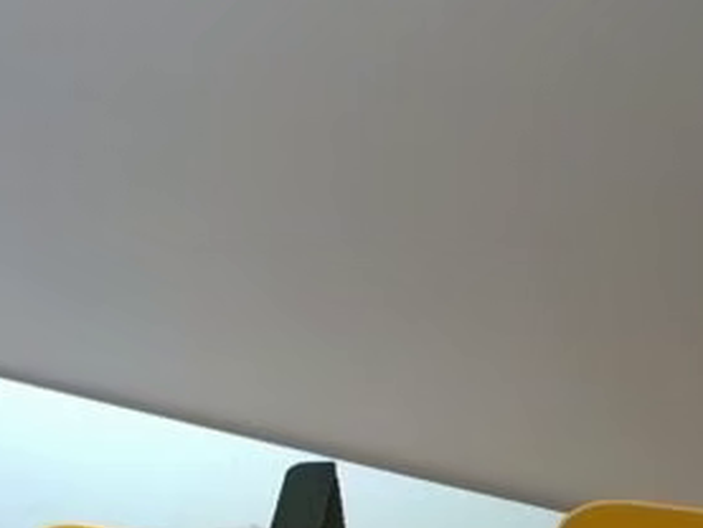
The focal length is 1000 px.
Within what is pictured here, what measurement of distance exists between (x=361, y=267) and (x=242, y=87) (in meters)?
0.117

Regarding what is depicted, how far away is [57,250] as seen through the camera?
0.652 m

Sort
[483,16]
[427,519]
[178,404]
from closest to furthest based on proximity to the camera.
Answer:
1. [483,16]
2. [427,519]
3. [178,404]

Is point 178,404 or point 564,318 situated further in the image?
point 178,404

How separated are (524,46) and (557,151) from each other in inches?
2.15

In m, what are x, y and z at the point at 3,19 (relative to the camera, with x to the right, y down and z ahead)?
(-0.189, -0.135, 0.600)

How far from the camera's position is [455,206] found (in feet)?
1.775

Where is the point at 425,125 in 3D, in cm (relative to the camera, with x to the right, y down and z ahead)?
(3.9, -7.2, 52.9)

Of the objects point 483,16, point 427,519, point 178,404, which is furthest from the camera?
point 178,404

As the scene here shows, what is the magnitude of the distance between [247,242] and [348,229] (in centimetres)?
6.6

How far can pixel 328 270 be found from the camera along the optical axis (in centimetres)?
58.7

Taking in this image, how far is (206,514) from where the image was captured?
0.576 m

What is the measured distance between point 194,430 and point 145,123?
0.192 m

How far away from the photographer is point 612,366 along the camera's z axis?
1.787 ft

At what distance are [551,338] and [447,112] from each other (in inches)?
5.43

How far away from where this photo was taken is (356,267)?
0.580 meters

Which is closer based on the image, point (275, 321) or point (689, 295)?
point (689, 295)

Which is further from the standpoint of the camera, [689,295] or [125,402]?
[125,402]

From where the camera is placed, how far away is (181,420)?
2.200ft

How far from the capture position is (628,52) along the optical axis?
47.0 centimetres

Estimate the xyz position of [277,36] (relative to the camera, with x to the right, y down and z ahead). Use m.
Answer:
(-0.036, -0.118, 0.542)

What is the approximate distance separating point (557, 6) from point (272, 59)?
15.6 cm

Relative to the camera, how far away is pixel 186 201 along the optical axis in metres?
0.605
